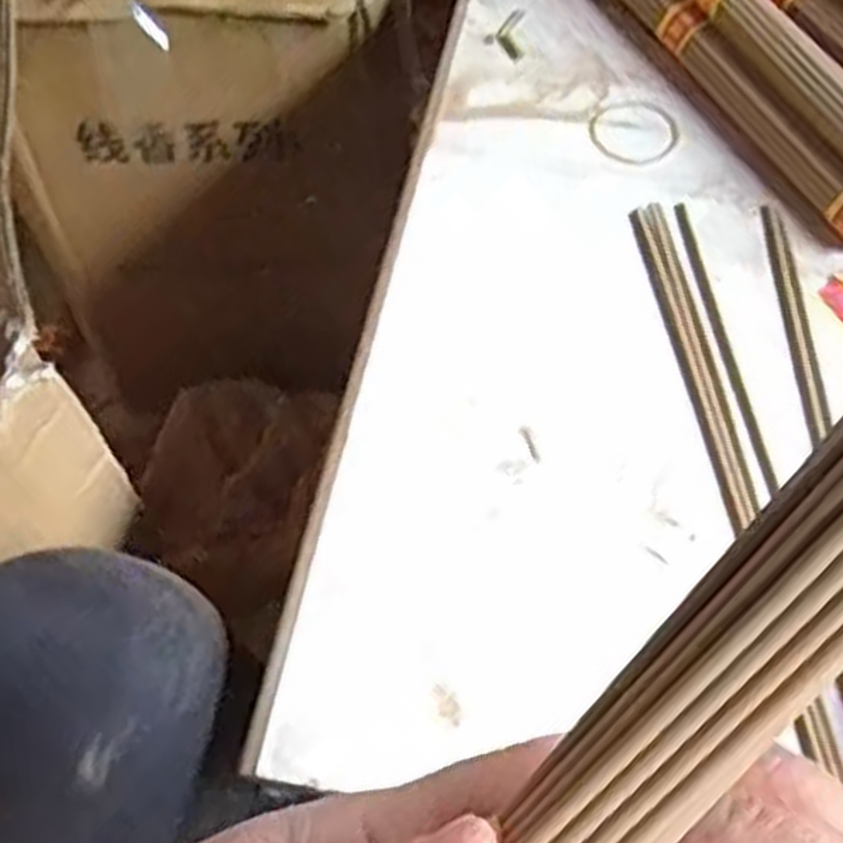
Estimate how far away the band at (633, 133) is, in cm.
56.5
